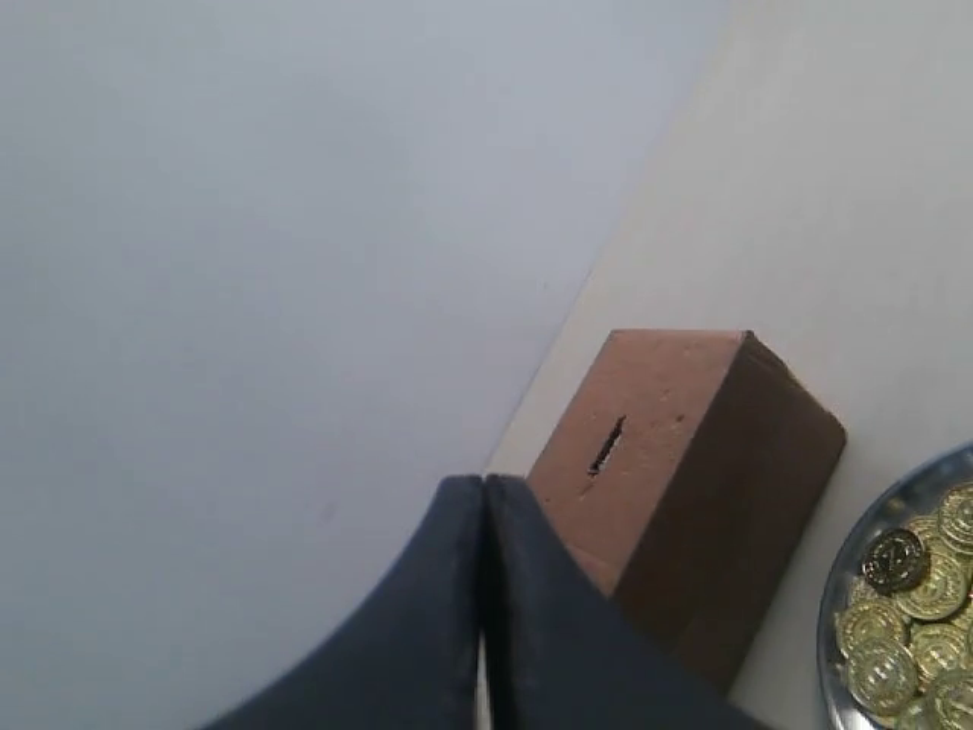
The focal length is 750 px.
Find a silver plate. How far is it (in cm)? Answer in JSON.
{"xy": [917, 493], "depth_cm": 39.5}
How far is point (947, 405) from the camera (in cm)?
42.5
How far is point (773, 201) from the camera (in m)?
0.674
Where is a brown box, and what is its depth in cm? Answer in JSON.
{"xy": [684, 467], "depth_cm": 40.8}
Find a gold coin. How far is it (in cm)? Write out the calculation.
Position in the image: (870, 619)
Endpoints: (837, 633), (902, 617)
Apparent size = √((902 - 837)² + (633 - 617)²) = 67 px
True size ≈ 3.2 cm
Depth = focal length × true size / apparent size = 750 × 3.2 / 67 = 35.8 cm
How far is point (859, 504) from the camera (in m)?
0.431
